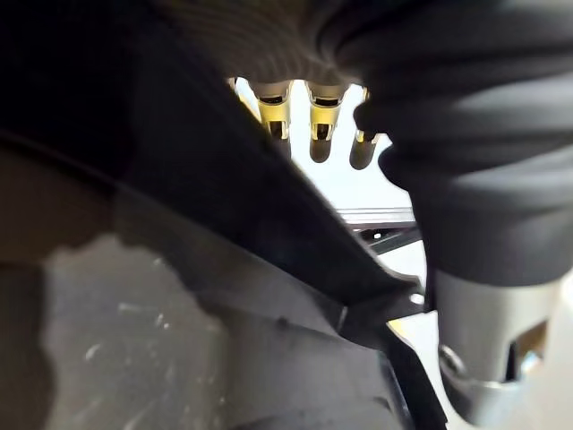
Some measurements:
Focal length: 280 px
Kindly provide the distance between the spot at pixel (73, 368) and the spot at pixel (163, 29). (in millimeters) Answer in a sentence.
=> I get 95 mm.
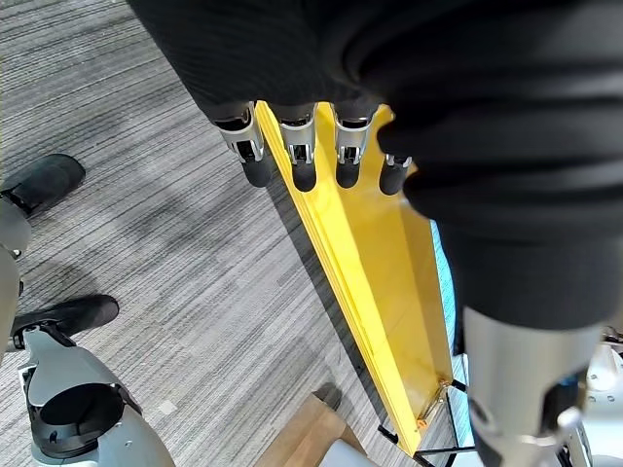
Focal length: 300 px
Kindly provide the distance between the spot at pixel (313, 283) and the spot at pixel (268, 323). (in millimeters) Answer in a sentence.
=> I get 193 mm.
